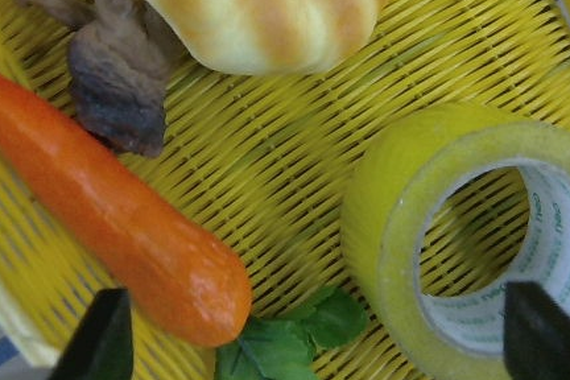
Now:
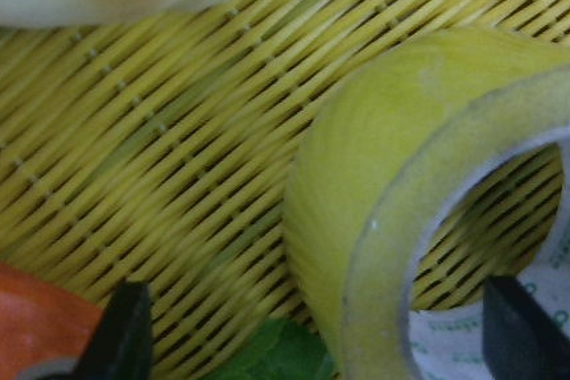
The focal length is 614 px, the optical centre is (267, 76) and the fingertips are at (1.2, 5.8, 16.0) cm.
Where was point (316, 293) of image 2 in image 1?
[361, 256]
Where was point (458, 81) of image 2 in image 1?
[454, 126]
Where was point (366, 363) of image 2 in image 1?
[391, 289]
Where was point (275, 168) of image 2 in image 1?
[338, 181]
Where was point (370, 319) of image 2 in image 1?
[395, 260]
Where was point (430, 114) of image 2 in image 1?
[436, 143]
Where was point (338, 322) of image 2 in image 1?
[376, 263]
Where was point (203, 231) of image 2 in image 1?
[290, 217]
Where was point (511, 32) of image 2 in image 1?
[495, 107]
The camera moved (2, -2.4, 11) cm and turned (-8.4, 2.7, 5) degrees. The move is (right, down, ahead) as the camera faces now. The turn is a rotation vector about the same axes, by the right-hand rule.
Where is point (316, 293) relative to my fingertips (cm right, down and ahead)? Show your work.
Match in image 1: (361, 256)
Lens distortion: small
With the camera's turn undone = (361, 256) rotated by (8.4, -2.7, -5) degrees = (340, 154)
Shift in y = 154 - 293 = -139 px
Pixels from centre = 154 - 76 = 78 px
Depth = (focal length * move down - pixels from centre * move ahead) / shift = (614 * (-2.4) - 78 * 11) / (-139) = (-1473.6 - 858) / (-139) = -2331.6 / (-139) = 16.8 cm
Right of the camera = (x - centre x) * depth / focal length = (316 - 267) * 16.8 / 614 = 1.3 cm
Down from the camera = (y - centre y) * depth / focal length = (293 - 76) * 16.8 / 614 = 5.9 cm
From the fingertips = (right, down, depth) - fingertips = (1.3, 5.9, 16.8) - (1.2, 5.8, 16.0) = (0.1, 0.1, 0.8) cm
Between the fingers? maybe
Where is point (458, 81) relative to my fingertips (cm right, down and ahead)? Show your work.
Match in image 1: (454, 126)
Lens distortion: small
With the camera's turn undone = (454, 126) rotated by (8.4, -2.7, -5) degrees = (423, 21)
Shift in y = 21 - 81 = -60 px
Pixels from centre = 21 - 76 = -55 px
Depth = (focal length * move down - pixels from centre * move ahead) / shift = (614 * (-2.4) - (-55) * 11) / (-60) = (-1473.6 - (-605)) / (-60) = -868.6 / (-60) = 14.5 cm
Right of the camera = (x - centre x) * depth / focal length = (458 - 267) * 14.5 / 614 = 4.5 cm
Down from the camera = (y - centre y) * depth / focal length = (81 - 76) * 14.5 / 614 = 0.1 cm
From the fingertips = (right, down, depth) - fingertips = (4.5, 0.1, 14.5) - (1.2, 5.8, 16.0) = (3.3, -5.7, -1.5) cm
Between the fingers? no
